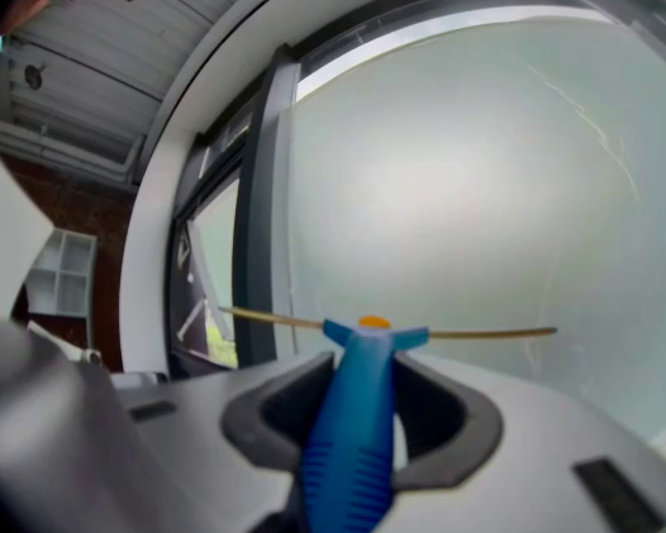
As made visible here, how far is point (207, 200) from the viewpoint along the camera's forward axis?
854mm

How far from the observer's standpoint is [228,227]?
85.6 cm

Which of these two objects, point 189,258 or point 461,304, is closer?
point 461,304

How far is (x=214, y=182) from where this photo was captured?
2.404 ft

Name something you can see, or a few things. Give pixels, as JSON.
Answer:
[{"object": "blade", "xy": [460, 333]}]

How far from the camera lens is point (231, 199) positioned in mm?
851

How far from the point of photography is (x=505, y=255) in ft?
0.753

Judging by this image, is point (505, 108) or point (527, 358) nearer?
point (527, 358)

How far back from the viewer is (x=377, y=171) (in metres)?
0.383

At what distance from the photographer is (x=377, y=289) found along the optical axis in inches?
13.92

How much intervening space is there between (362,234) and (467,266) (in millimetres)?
211

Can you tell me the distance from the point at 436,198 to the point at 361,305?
0.253m

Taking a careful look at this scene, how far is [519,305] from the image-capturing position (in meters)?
0.209

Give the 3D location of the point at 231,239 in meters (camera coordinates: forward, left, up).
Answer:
(0.844, 0.476, 0.120)

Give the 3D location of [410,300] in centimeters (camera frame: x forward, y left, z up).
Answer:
(31.5, -13.7, -6.2)

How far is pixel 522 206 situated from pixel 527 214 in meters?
0.016

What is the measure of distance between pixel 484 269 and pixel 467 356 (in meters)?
0.148

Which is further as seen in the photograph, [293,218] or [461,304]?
[293,218]
